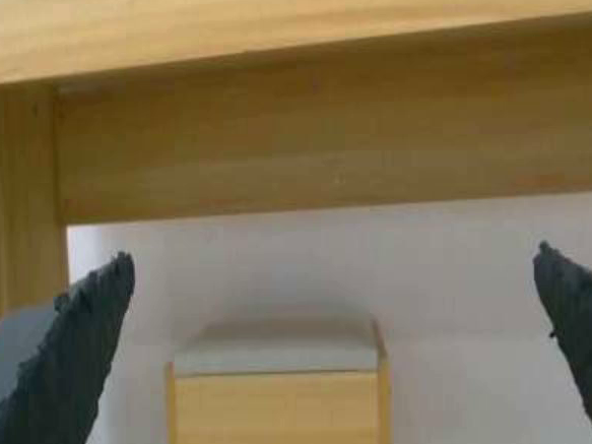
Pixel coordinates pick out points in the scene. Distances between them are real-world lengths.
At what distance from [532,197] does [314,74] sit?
0.443 metres

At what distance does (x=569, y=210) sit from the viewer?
3.024 feet

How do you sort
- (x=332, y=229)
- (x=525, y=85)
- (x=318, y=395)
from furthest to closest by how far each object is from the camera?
1. (x=332, y=229)
2. (x=525, y=85)
3. (x=318, y=395)

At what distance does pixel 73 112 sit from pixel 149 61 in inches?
20.75

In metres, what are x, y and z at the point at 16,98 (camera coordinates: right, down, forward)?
(-0.486, -0.161, 0.874)

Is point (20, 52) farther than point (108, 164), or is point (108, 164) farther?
point (108, 164)

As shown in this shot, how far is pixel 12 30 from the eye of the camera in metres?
0.562

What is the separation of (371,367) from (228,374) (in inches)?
8.54

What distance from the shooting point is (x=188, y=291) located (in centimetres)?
105.3

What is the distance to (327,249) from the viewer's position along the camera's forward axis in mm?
999

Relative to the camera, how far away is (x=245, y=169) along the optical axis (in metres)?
0.935

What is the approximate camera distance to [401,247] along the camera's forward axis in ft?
3.194

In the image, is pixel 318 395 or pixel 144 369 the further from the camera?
pixel 144 369

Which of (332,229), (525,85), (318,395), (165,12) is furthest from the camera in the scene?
(332,229)

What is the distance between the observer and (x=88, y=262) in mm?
1087

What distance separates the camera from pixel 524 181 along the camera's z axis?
0.862m

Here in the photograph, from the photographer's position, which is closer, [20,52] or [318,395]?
[20,52]

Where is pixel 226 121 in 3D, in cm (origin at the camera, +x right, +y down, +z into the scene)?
(-12.9, -13.9, 93.9)

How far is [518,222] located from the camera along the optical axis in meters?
0.937

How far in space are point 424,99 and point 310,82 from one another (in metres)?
0.205

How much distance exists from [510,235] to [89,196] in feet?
2.677

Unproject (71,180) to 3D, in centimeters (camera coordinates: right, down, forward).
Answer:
(-44.4, -6.1, 98.6)

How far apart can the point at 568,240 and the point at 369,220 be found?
1.214 ft
